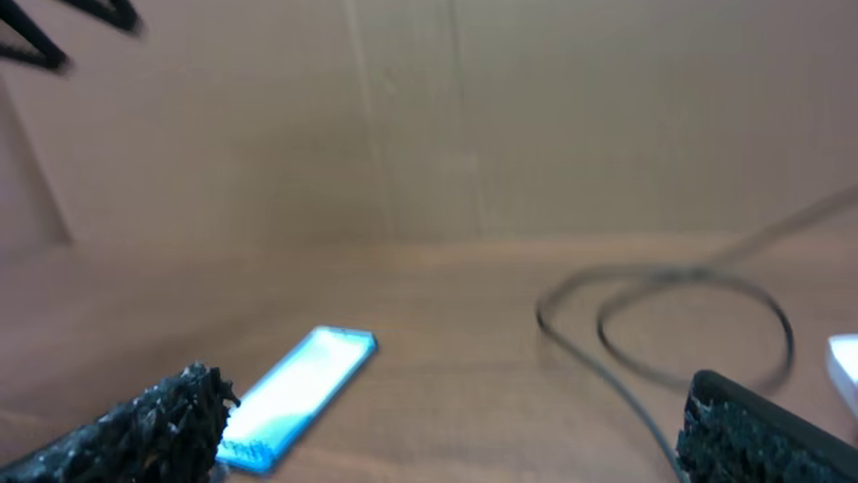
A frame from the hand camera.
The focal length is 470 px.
Q: Test item: indicate whether the phone is located left or right of the gripper.
A: Left.
Q: What's the camera's distance to the phone?
A: 16.0 inches.
